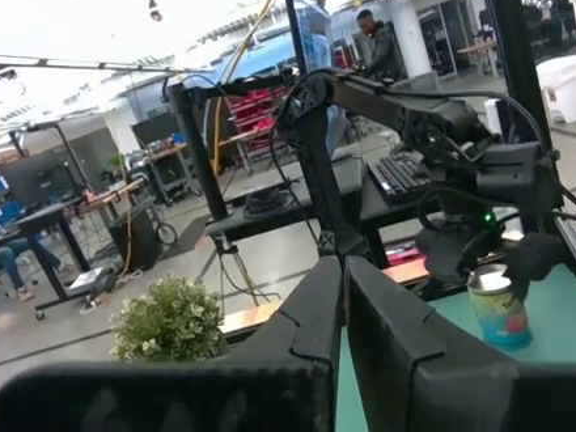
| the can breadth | 6.1 centimetres |
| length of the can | 10.8 centimetres |
